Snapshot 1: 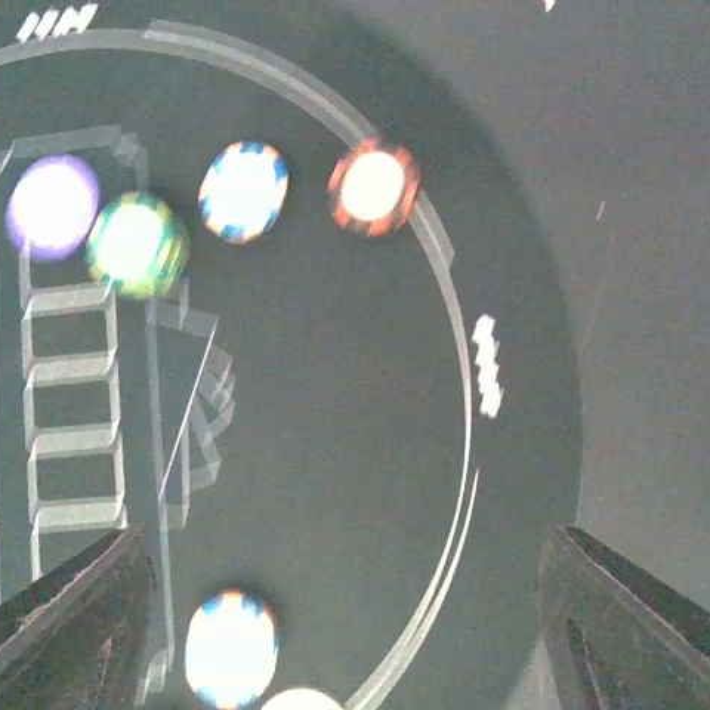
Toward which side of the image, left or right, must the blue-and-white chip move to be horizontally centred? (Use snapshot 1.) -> right
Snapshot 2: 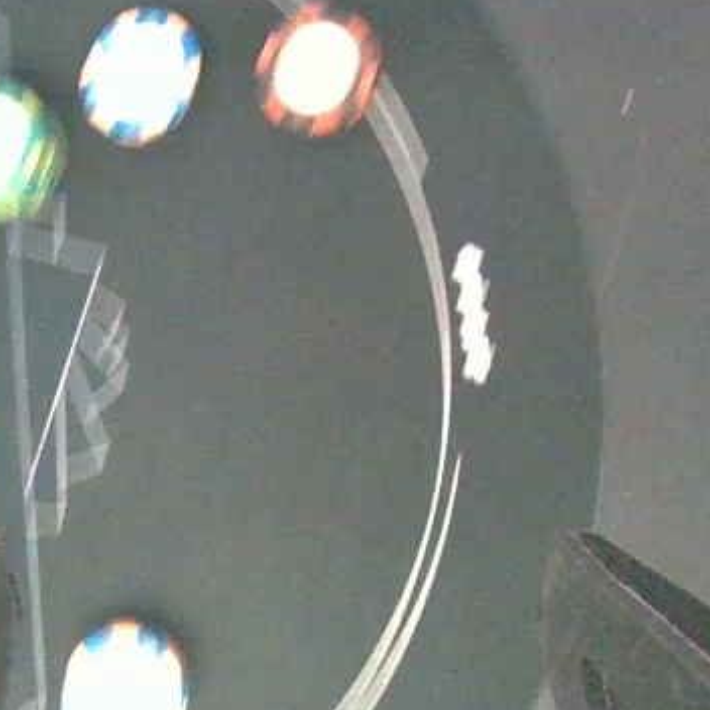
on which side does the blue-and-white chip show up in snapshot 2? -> left
